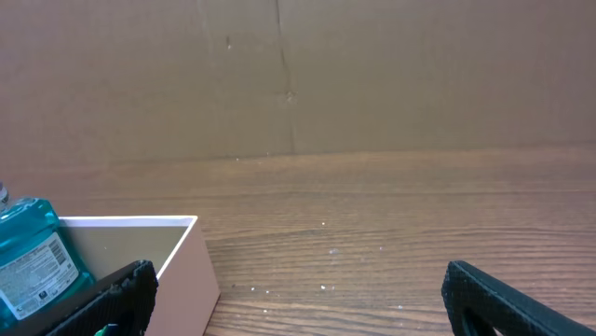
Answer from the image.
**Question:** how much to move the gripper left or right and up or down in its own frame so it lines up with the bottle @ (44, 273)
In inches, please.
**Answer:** 9.2 in left; 5.3 in down

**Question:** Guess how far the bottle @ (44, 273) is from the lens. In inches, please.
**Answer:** 10.9 in

